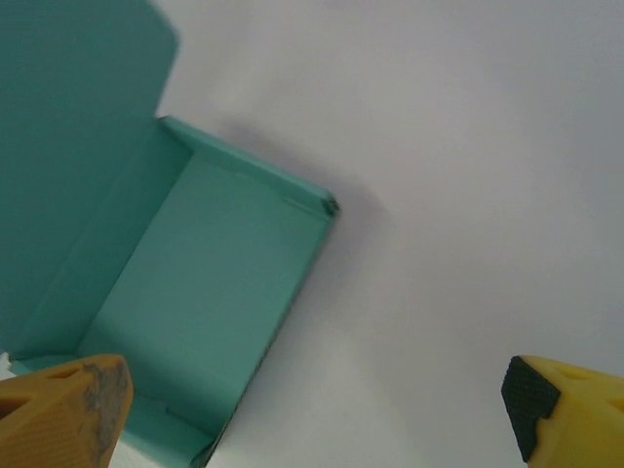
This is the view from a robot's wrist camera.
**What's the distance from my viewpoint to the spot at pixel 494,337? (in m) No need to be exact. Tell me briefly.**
Looking through the camera, the spot at pixel 494,337 is about 0.21m away.

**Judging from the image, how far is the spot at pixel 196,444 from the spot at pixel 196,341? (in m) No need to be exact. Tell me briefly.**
The distance from the spot at pixel 196,444 to the spot at pixel 196,341 is 0.05m.

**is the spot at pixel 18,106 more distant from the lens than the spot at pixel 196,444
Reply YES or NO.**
NO

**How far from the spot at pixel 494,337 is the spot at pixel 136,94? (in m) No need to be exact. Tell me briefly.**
The 3D distance between the spot at pixel 136,94 and the spot at pixel 494,337 comes to 0.22m.

